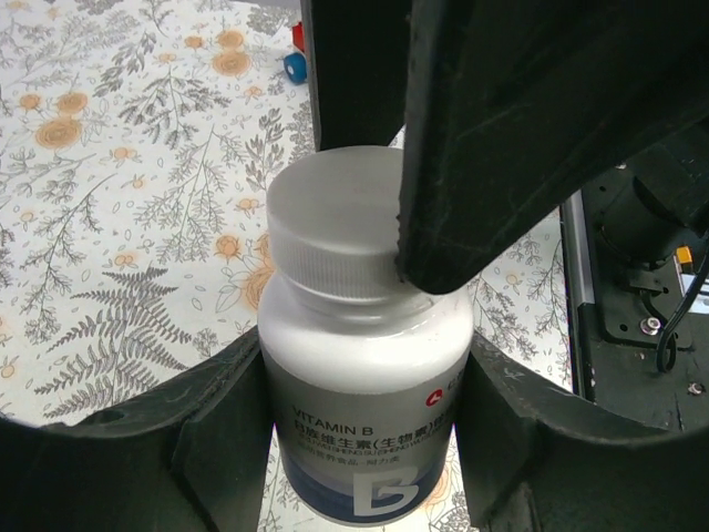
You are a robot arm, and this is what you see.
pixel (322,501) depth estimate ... 124 mm.
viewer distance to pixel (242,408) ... 101 mm.
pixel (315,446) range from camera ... 109 mm.
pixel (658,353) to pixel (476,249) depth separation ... 258 mm.
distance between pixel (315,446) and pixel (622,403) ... 311 mm.
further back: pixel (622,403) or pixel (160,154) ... Pixel (160,154).
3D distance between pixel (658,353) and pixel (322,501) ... 312 mm.
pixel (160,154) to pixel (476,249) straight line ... 428 mm.
